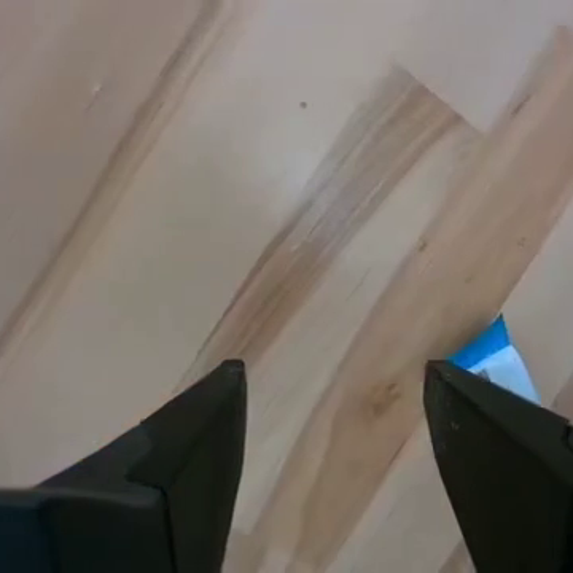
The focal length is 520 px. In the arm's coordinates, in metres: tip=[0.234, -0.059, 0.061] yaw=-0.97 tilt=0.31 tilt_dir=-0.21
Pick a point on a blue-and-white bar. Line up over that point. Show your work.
Blue-and-white bar: pixel (494, 358)
Spot straight below the gripper: (276, 320)
Gap right in the picture: about 0.078 m
Gap up in the picture: about -0.017 m
Picture right, in the arm's axes = (cos(yaw), sin(yaw)) = (cos(-0.97), sin(-0.97)) = (0.565, -0.825)
Picture up, in the arm's axes = (-sin(yaw), cos(yaw)) = (0.825, 0.565)
Move = gap right * picture right + gap up * picture up = 0.078 * (0.565, -0.825) + (-0.017) * (0.825, 0.565) = (0.030, -0.074) m
Goal = tip + move = (0.234, -0.059) + (0.030, -0.074) = (0.264, -0.133) m
Distance to move = sqrt(0.030^2 + (-0.074)^2) = 0.080 m
Lined up before the move (within 0.02 m)? 0.080 >= 0.02, so no
